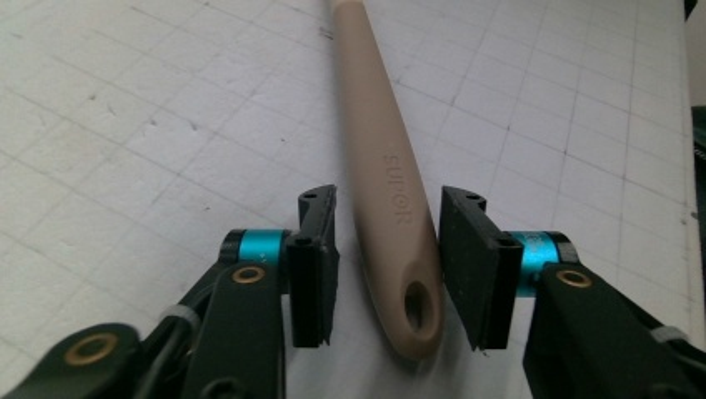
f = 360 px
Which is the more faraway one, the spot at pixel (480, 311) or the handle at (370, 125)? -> The handle at (370, 125), I'd say.
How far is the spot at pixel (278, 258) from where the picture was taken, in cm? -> It's about 7.4 centimetres away.
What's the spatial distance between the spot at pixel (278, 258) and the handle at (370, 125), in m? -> Best guess: 0.047 metres.
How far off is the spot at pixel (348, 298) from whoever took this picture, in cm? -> I'd estimate 10.4 centimetres.
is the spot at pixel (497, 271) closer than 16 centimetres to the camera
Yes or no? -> Yes
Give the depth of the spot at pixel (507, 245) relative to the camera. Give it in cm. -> Its depth is about 6.8 centimetres.
